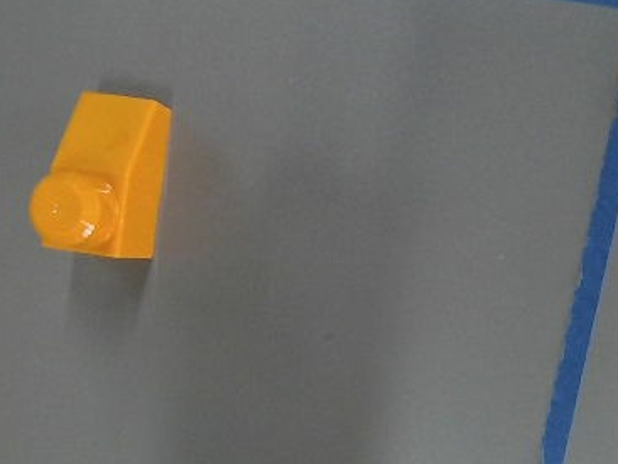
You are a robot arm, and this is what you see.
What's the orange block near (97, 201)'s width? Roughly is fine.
~5 centimeters
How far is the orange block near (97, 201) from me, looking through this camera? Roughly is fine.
~28 centimeters
